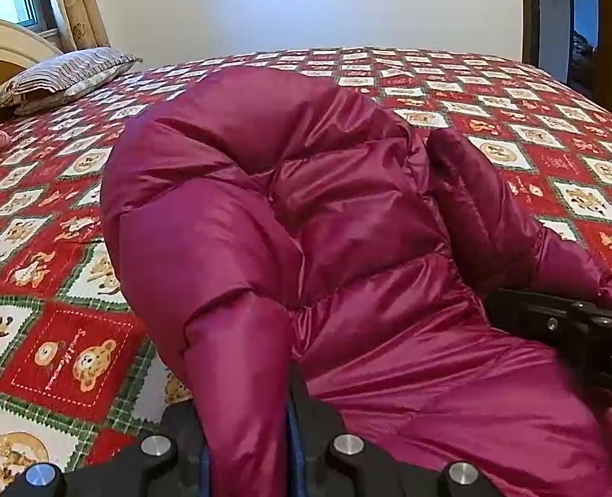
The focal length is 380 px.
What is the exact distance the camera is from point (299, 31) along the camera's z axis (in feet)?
6.065

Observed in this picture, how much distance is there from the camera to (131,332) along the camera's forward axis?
0.765 feet

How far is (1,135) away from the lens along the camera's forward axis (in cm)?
66.1

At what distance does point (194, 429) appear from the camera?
0.256ft

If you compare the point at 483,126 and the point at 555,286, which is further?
the point at 483,126

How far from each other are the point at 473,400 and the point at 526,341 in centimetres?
3.8

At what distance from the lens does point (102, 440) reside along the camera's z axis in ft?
0.537

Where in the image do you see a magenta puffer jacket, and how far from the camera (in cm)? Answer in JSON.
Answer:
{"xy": [305, 194], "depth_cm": 15.5}

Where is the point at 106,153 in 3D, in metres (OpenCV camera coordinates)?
(-0.297, -0.150, 0.510)

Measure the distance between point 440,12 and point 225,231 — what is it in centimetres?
225.4

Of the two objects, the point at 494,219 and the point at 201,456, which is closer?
the point at 201,456

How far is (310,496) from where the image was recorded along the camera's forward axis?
0.205ft

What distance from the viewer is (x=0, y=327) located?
226 millimetres

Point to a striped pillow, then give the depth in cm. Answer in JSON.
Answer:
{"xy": [64, 79], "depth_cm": 96.5}

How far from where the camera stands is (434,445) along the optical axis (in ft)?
0.319

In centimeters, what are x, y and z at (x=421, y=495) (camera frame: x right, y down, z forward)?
(2.5, 4.9, 6.3)

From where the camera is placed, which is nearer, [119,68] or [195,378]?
[195,378]

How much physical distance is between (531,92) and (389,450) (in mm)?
884

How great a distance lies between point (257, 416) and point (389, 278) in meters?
0.078
